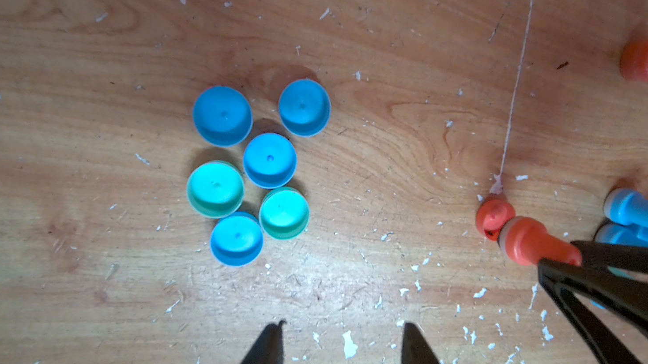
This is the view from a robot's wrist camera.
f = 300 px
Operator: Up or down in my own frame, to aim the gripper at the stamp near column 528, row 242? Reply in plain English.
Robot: To aim directly at the stamp near column 528, row 242, the end effector must shift, in its own frame, down.
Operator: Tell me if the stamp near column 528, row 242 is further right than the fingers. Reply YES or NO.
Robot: YES
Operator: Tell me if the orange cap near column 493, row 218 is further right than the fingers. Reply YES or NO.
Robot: YES
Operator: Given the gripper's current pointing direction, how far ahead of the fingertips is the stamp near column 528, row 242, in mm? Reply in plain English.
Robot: For the fingertips to be even with the stamp near column 528, row 242, the arm must advance 77 mm.
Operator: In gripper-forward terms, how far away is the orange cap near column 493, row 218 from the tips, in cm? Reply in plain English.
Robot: Depth-wise, along the approach, the orange cap near column 493, row 218 lies in front of the fingers by 10 cm.
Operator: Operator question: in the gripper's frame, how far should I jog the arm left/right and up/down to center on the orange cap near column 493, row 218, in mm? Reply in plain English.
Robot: To center the orange cap near column 493, row 218 on the tool axis, the gripper moves 102 mm to the right and 27 mm down.
